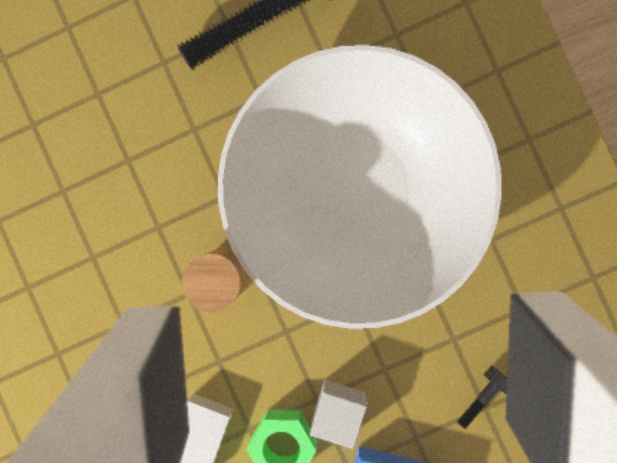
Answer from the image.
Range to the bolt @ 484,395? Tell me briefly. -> Maybe 41.9 cm.
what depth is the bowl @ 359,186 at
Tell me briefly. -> About 42.5 cm.
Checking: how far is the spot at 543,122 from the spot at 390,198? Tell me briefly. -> Somewhere around 11.1 cm.
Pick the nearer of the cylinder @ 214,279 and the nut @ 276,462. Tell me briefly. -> The cylinder, it seems.
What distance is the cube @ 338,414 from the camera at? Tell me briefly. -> Somewhere near 40.9 cm.
